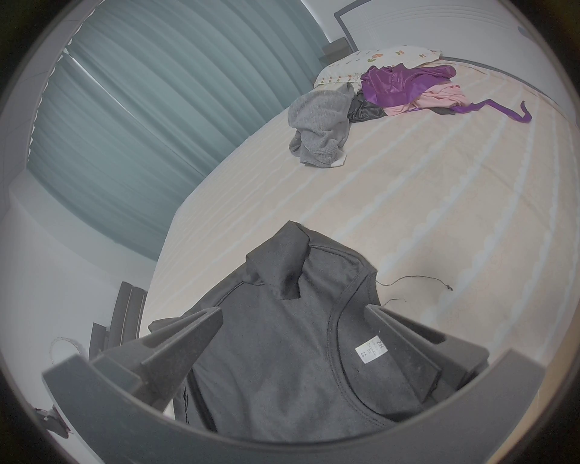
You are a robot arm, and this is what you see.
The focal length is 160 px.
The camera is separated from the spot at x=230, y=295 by 0.28 m.
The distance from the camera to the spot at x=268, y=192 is 0.39 m.
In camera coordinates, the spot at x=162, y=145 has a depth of 1.05 m.
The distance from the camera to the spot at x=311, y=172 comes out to 0.34 m.
